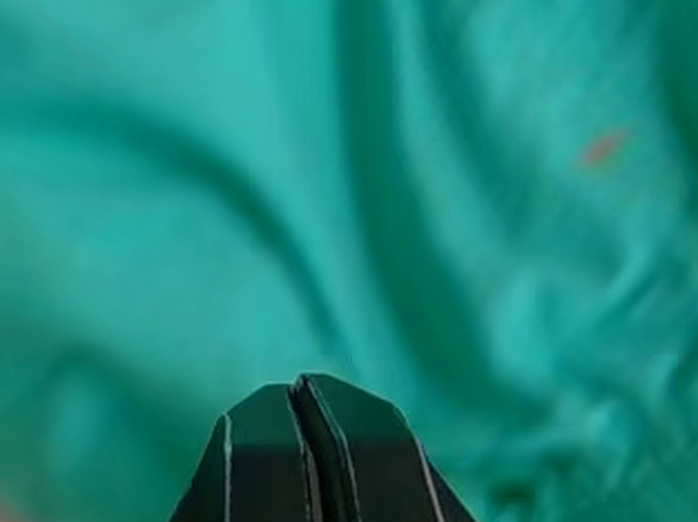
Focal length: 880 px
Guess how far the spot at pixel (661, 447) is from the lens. 126 millimeters.
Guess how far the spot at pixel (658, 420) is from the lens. 127 millimeters.
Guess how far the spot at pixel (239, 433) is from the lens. 77 millimeters.
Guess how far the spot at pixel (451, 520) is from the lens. 70 millimeters.
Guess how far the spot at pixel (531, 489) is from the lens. 121 millimeters.
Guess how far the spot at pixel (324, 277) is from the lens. 127 millimeters.
